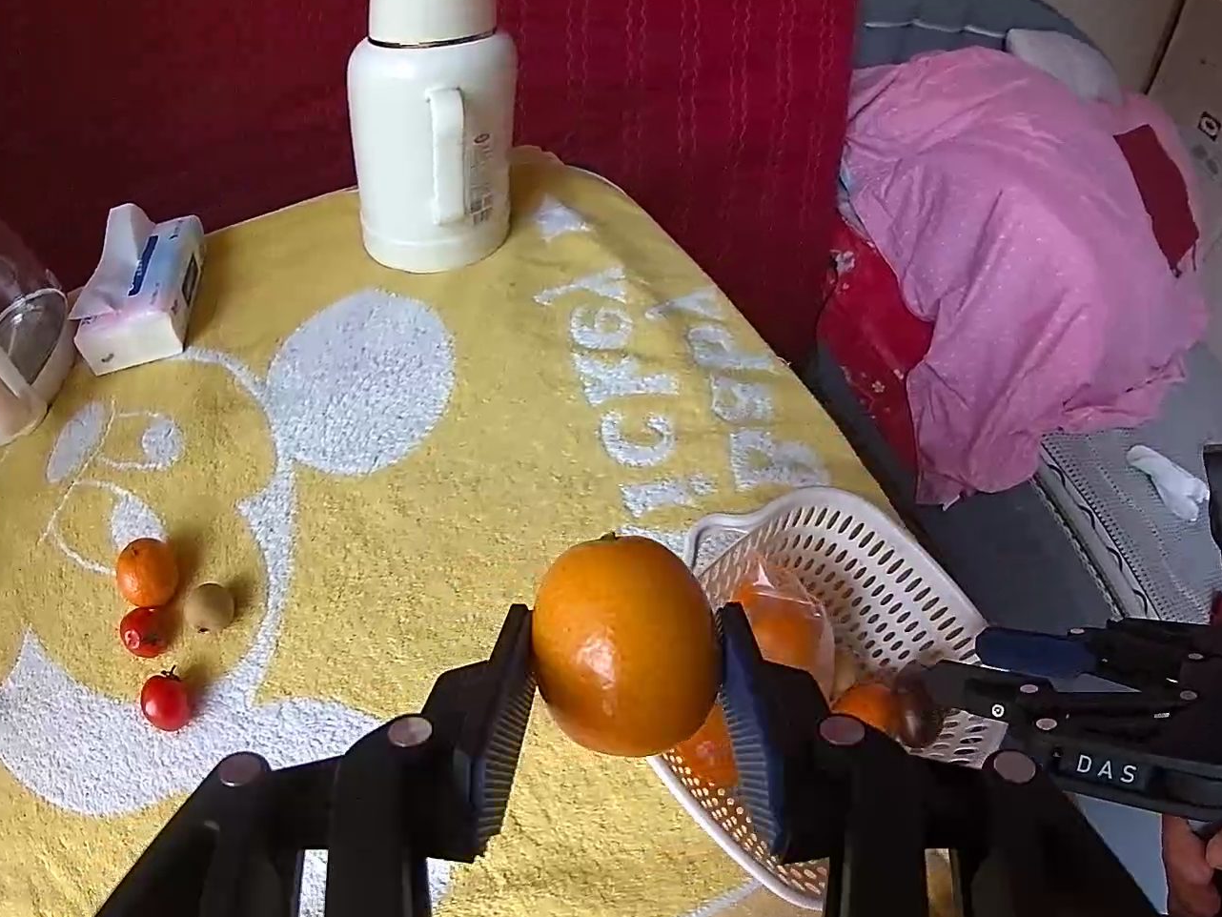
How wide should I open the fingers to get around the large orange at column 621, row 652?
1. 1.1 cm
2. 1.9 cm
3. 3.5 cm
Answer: 3. 3.5 cm
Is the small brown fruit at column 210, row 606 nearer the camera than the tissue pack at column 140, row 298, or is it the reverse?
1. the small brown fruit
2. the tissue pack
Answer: 1. the small brown fruit
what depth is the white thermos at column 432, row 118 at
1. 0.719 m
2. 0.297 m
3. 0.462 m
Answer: 2. 0.297 m
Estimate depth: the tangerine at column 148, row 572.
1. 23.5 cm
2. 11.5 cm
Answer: 1. 23.5 cm
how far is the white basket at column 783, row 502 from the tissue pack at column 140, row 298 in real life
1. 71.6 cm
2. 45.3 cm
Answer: 2. 45.3 cm
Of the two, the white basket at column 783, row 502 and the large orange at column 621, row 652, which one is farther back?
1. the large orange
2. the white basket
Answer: 2. the white basket
